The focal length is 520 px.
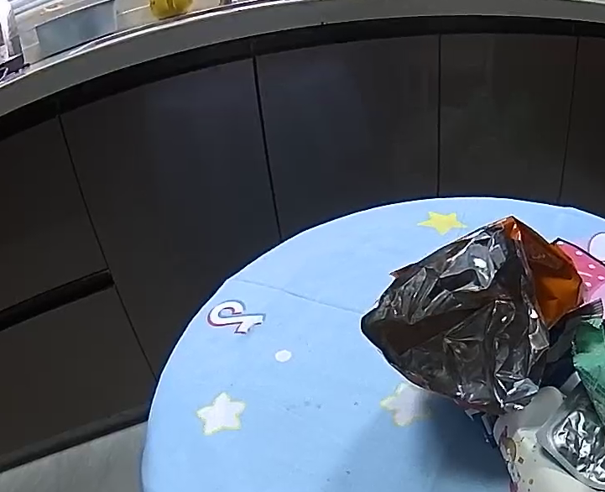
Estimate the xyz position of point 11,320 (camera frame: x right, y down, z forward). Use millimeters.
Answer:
(-599, 108, 926)

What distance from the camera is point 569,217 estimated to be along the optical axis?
21.26 inches

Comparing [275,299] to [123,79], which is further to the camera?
[123,79]

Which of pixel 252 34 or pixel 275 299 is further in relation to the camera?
pixel 252 34

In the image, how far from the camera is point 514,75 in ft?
3.18

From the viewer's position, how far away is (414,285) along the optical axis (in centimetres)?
25.1

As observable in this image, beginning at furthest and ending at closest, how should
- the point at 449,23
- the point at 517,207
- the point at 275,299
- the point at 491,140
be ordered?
the point at 491,140 > the point at 449,23 > the point at 517,207 > the point at 275,299

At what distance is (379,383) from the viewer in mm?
366

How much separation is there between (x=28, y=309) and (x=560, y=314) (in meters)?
0.96

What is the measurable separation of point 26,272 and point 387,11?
797mm

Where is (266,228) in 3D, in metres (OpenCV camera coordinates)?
(-0.070, -0.034, 1.000)

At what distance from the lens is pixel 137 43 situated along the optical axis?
779mm

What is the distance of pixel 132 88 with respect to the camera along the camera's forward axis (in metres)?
0.81

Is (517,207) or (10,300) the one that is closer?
(517,207)

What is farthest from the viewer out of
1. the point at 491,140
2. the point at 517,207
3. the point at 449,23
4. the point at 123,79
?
the point at 491,140

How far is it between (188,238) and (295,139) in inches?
10.43

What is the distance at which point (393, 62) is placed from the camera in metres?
0.91

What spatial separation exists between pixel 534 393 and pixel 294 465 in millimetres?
160

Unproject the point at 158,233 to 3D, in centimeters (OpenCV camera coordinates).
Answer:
(-27.0, -3.2, 94.3)

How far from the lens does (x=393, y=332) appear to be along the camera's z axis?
258 millimetres

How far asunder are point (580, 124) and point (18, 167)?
116.0cm

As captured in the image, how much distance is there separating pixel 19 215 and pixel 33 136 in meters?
0.14

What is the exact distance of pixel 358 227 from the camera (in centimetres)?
57.2
